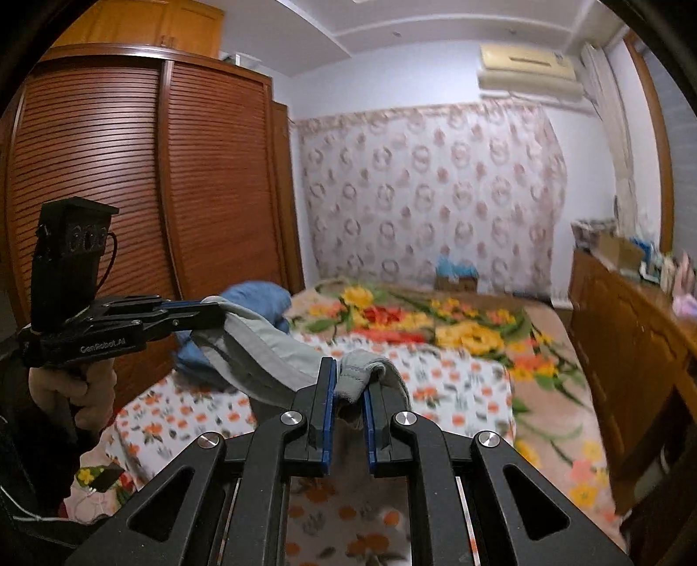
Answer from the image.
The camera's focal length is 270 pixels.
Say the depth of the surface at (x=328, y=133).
About 88.7 in.
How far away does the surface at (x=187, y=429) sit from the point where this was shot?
About 14.7 in.
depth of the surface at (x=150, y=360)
About 33.1 in.
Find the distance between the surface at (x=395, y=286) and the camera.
About 67.8 in.
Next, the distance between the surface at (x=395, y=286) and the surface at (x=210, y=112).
About 57.5 in.
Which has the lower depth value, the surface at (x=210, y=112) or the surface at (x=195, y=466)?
The surface at (x=195, y=466).
